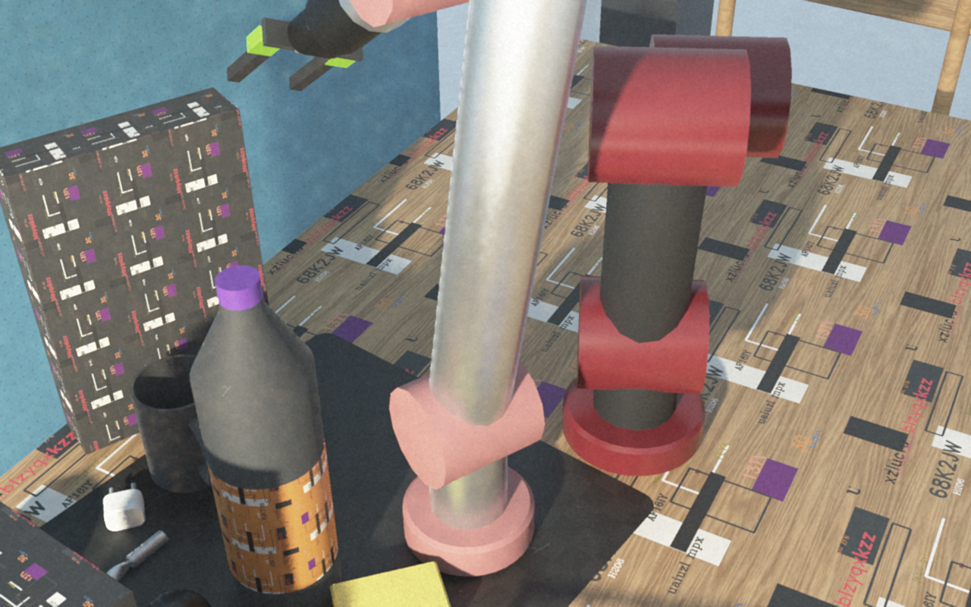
Prompt: Is the charger at column 124, row 509 in excess of 60 cm from the lens?
1. Yes
2. No
Response: 1.

Prompt: depth from camera for the bottle at column 265, row 450
1. 81.1 cm
2. 50.3 cm
3. 31.2 cm
Response: 1.

Prompt: the depth at the mug at column 171, row 427?
1. 99.6 cm
2. 60.0 cm
3. 274.8 cm
4. 165.5 cm
Response: 1.

Prompt: What's the camera depth reading for point column 887, row 375?
1. 211.8 cm
2. 116.7 cm
Response: 2.

Prompt: Has point column 488, row 366 got more than 200 cm of space between it and the camera?
1. Yes
2. No
Response: 2.

Prompt: please estimate depth for point column 292, row 394
1. 153.3 cm
2. 21.6 cm
3. 79.7 cm
4. 41.5 cm
Response: 3.

Prompt: depth of point column 698, row 451
1. 486.2 cm
2. 108.2 cm
3. 229.3 cm
4. 51.0 cm
Response: 2.

